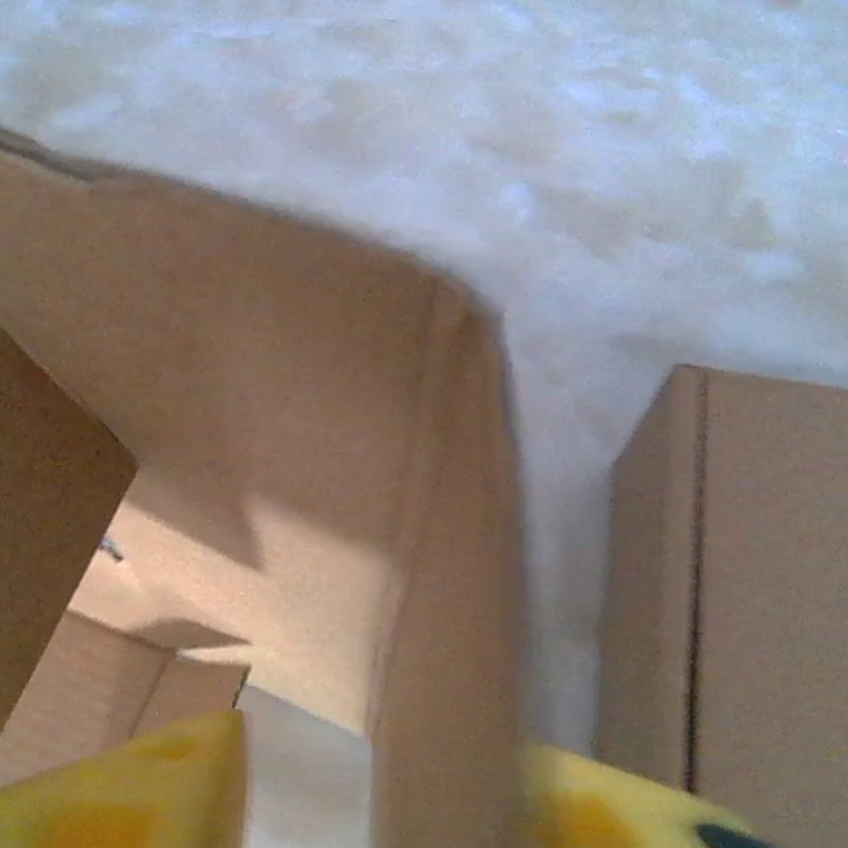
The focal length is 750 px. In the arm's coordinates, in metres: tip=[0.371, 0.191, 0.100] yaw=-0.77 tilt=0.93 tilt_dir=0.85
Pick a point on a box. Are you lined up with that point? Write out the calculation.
Box: at (770, 633)
Going straight down, the gripper lands at: (352, 794)
Offset right in the image ≈ 0.078 m
Offset up in the image ≈ 0.023 m
Image right, in the arm's axes = (cos(yaw), sin(yaw)) = (cos(-0.77), sin(-0.77)) = (0.718, -0.696)
Image up, in the arm's axes = (-sin(yaw), cos(yaw)) = (0.696, 0.718)
Move = offset right × image right + offset up × image up = 0.078 × (0.718, -0.696) + 0.023 × (0.696, 0.718) = (0.072, -0.038) m
Target = tip + move = (0.371, 0.191) + (0.072, -0.038) = (0.443, 0.153) m
Distance to move = √(0.072² + (-0.038)²) = 0.081 m
Lined up (within 0.02 m)? 0.081 ≥ 0.02, so no
